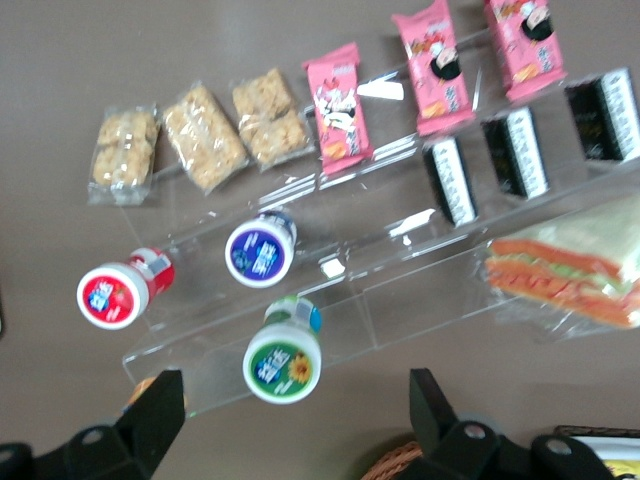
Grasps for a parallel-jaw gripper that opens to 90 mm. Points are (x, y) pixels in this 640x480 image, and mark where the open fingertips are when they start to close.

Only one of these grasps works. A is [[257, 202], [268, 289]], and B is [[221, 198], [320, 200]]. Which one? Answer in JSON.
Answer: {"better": "A", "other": "slips"}

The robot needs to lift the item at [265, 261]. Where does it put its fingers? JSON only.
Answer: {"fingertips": [[231, 219], [298, 273]]}

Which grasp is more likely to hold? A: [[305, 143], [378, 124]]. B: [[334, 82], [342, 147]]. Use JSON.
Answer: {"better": "A", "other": "too_narrow"}

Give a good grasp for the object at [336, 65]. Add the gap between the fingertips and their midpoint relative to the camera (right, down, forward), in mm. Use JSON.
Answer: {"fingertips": [[307, 121], [369, 109]], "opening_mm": 68, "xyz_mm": [15, -136, 417]}

